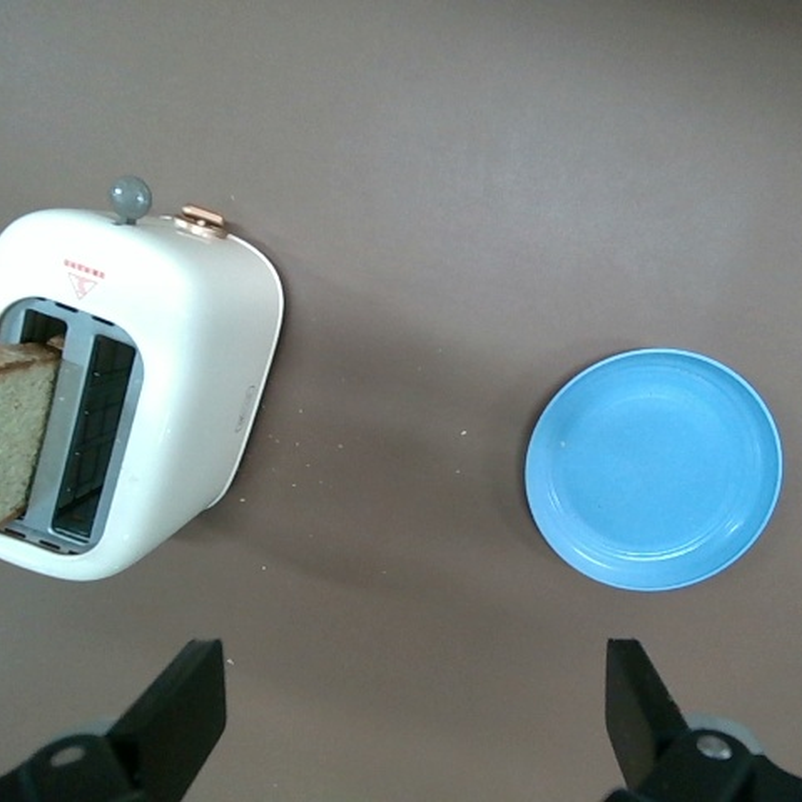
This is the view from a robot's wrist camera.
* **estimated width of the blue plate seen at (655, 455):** 19.9 cm
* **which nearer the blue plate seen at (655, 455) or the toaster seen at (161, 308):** the toaster
